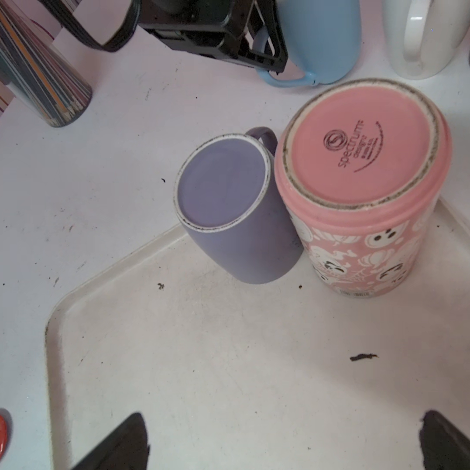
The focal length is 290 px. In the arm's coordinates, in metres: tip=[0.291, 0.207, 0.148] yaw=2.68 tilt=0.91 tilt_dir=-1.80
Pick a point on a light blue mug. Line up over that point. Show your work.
Light blue mug: at (318, 40)
Where the gripper would land: (326, 410)
Error right in the picture ≈ 0.020 m (measured parallel to the ground, though from here the point appears left of the landing spot)
Error up in the picture ≈ 0.283 m
Picture right, in the arm's axes = (cos(yaw), sin(yaw)) = (cos(2.68), sin(2.68)) = (-0.895, 0.445)
Picture up, in the arm's axes = (-sin(yaw), cos(yaw)) = (-0.445, -0.895)
Move = error right * picture right + error up * picture up = 0.020 * (-0.895, 0.445) + 0.283 * (-0.445, -0.895) = (-0.144, -0.244) m
Target = tip + move = (0.291, 0.207) + (-0.144, -0.244) = (0.147, -0.037) m
Length of the move = sqrt((-0.144)^2 + (-0.244)^2) = 0.283 m
Already lined up (within 0.02 m)? 0.283 >= 0.02, so no
